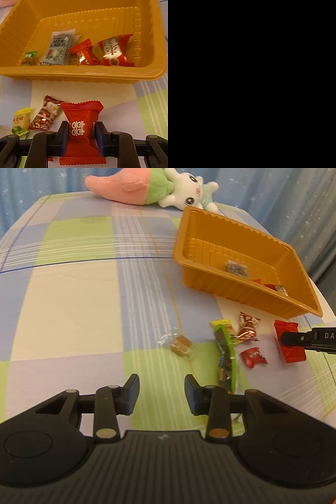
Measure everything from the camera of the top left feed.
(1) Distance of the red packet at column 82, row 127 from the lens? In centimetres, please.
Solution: About 13.4cm.
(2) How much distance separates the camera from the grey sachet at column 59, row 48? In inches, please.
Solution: About 9.6in.
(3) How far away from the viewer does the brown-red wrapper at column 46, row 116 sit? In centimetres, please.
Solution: Close to 20.1cm.
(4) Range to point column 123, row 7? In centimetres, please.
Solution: Close to 27.9cm.
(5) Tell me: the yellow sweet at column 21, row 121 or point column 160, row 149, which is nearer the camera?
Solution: Point column 160, row 149, I think.
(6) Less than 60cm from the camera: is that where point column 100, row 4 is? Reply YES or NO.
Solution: YES
